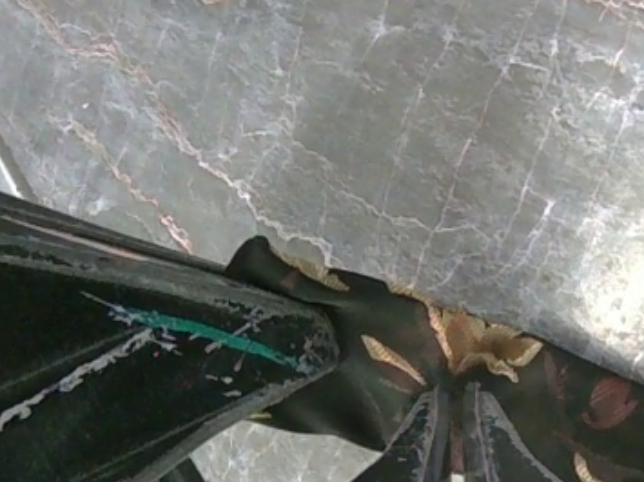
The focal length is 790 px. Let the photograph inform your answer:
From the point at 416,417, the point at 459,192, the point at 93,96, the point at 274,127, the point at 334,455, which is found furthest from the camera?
the point at 93,96

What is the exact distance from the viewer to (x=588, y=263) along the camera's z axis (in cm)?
16.8

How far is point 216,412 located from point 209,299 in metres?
0.022

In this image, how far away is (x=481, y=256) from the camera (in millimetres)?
185

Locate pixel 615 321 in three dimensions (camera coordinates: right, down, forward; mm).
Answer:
(64, 17, 162)

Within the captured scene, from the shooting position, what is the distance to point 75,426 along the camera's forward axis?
13.7 cm

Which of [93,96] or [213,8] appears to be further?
[93,96]

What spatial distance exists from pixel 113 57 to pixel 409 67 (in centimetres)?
11.7

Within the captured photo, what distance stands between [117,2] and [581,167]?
17.3cm

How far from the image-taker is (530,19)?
181 millimetres

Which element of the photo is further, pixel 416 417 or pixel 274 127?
pixel 274 127

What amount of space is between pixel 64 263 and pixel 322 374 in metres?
0.053

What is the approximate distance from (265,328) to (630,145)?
0.086 metres

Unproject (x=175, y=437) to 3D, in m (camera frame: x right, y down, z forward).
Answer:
(-0.026, 0.036, 0.145)

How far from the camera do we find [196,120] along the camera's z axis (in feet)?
0.824

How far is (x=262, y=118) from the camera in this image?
0.234 m

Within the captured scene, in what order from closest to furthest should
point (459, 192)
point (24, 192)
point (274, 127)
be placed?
point (459, 192) → point (274, 127) → point (24, 192)

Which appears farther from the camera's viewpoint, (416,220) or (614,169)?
(416,220)

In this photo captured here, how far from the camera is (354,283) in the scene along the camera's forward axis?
6.45 inches

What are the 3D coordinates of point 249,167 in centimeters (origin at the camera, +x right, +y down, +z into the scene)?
(-1.9, -2.1, 23.6)

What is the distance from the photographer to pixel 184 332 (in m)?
0.142

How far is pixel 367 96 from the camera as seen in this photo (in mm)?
210

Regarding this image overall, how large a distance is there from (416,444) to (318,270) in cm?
5.8
